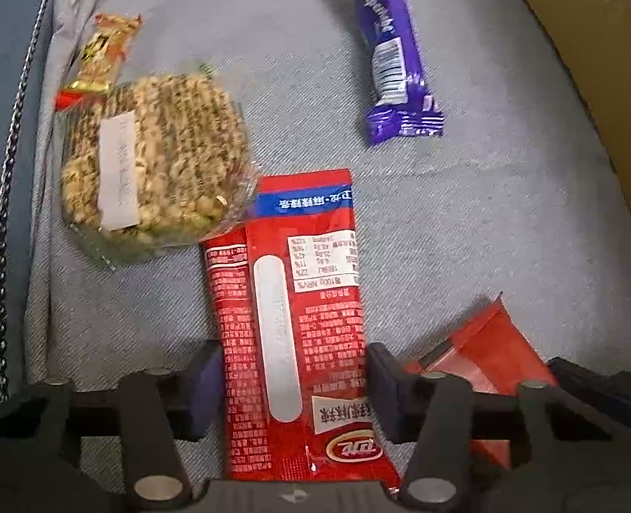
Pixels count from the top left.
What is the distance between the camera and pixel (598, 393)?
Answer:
14.3 centimetres.
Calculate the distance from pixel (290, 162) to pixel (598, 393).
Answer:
15.9 centimetres.
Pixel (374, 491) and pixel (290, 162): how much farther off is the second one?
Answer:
13.8 centimetres.
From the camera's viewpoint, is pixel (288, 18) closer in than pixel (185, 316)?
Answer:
No.
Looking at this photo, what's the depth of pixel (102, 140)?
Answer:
16.6 centimetres.
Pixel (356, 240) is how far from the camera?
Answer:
17.4 centimetres.
